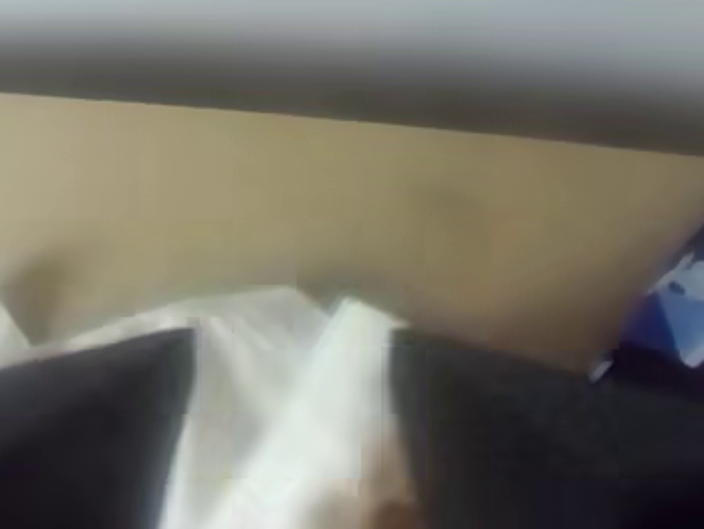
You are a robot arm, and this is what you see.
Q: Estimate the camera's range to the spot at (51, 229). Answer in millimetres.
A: 315 millimetres.
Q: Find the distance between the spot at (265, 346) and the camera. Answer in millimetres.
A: 262 millimetres.
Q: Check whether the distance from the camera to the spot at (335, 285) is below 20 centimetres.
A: Nope.
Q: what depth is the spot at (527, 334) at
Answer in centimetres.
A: 28.8 centimetres.
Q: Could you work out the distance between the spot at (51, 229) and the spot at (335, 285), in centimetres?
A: 14.1 centimetres.
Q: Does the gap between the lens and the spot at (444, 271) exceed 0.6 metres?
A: Nope.
